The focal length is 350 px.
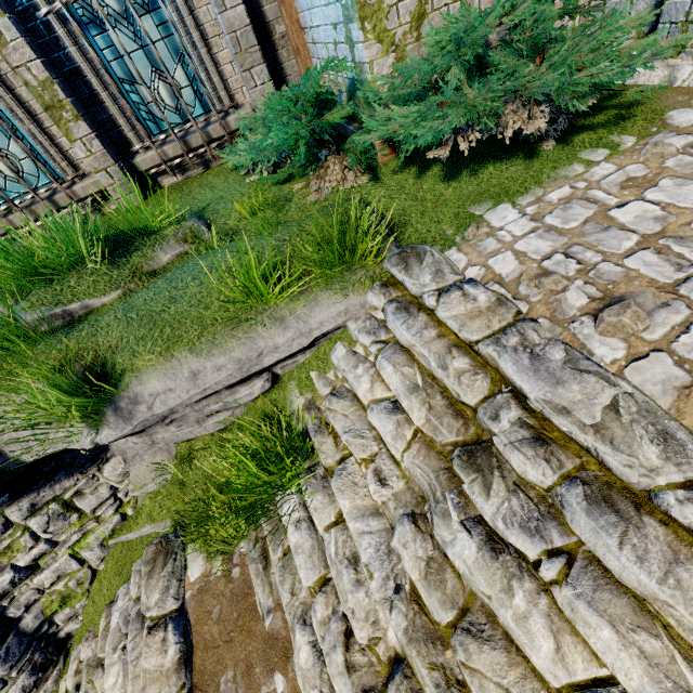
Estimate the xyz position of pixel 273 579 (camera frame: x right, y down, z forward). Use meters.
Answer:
(-0.75, 2.41, 3.58)

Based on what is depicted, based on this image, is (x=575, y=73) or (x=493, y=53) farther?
(x=493, y=53)

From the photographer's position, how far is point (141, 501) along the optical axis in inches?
200

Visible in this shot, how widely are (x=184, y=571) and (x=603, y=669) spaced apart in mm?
4097

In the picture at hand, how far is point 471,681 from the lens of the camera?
2.04m

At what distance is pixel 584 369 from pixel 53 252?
225 inches

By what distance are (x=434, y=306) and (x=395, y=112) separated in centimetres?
200

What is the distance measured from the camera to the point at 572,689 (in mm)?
1803

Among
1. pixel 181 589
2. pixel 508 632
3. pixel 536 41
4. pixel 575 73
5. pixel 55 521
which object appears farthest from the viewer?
pixel 55 521

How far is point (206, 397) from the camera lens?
12.5 ft

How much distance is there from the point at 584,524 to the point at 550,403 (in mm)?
676

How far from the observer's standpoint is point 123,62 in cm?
555

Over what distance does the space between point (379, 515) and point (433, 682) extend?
41.8 inches

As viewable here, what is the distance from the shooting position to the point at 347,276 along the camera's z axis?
3.69 metres

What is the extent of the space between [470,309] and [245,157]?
433 centimetres

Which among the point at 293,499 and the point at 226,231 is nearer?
the point at 293,499

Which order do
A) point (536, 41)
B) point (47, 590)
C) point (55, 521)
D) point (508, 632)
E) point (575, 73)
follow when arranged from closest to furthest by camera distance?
point (508, 632)
point (575, 73)
point (536, 41)
point (55, 521)
point (47, 590)

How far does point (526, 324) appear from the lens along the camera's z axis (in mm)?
2602

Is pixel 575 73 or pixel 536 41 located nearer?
pixel 575 73

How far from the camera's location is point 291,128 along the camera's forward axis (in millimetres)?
4461

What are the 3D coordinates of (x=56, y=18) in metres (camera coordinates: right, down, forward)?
(-4.13, -4.67, 4.94)

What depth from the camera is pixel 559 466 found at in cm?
207

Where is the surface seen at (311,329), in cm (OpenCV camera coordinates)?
(-37, -18, 366)
